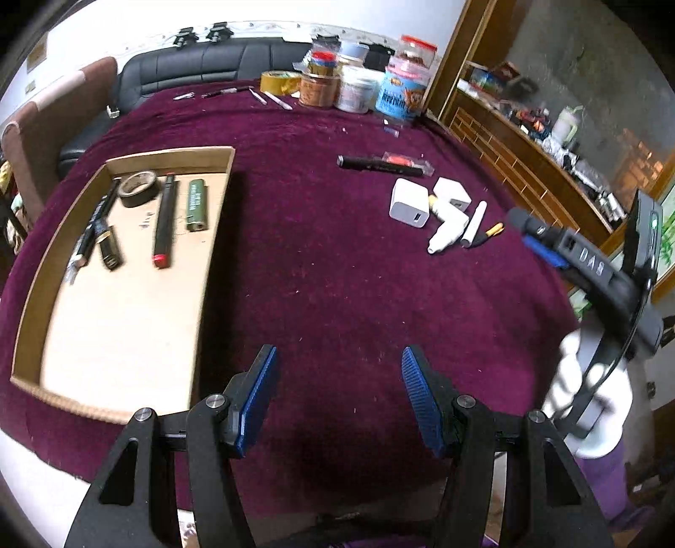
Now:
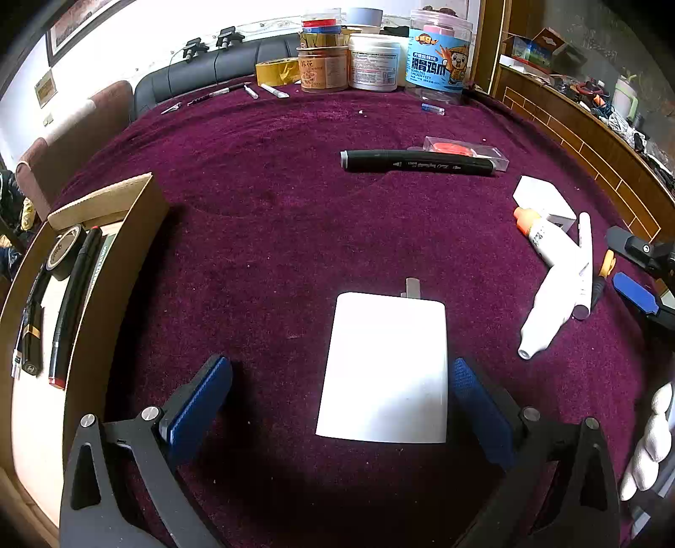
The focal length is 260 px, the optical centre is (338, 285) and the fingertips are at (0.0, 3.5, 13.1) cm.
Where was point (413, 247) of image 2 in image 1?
[375, 207]
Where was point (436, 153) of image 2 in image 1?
[390, 162]
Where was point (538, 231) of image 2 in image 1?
[438, 205]
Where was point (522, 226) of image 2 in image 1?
[433, 203]
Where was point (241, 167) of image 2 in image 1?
[276, 154]
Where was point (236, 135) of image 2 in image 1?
[263, 133]
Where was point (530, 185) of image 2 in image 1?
[444, 183]
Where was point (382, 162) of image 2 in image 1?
[360, 164]
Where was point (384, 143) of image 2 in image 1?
[359, 153]
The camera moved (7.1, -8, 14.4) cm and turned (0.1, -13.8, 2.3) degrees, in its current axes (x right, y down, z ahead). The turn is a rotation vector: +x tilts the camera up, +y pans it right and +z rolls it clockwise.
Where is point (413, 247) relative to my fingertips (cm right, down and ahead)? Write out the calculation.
Same point in image 1: (375, 207)
Lens distortion: too large to triangulate
Depth ≈ 14.9 cm
Right of the camera ≈ 4.4 cm
Down from the camera ≈ -2.3 cm
From the fingertips = (right, down, depth) - fingertips = (4.4, -2.3, 14.9) - (0.0, 3.5, 13.1) = (4.4, -5.8, 1.8) cm
Between the fingers? no
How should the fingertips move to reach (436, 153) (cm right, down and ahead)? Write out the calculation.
Same point in image 1: (390, 162)
Lens distortion: too large to triangulate
Depth ≈ 19.0 cm
Right of the camera ≈ 8.3 cm
Down from the camera ≈ -11.3 cm
From the fingertips = (right, down, depth) - fingertips = (8.3, -11.3, 19.0) - (0.0, 3.5, 13.1) = (8.3, -14.8, 5.9) cm
Between the fingers? no
